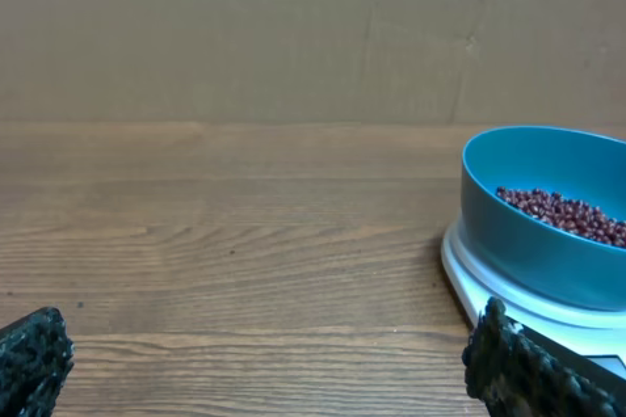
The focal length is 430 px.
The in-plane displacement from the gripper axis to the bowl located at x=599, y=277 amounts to 184 millimetres to the right and 83 millimetres down.
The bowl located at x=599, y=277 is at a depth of 242 millimetres.
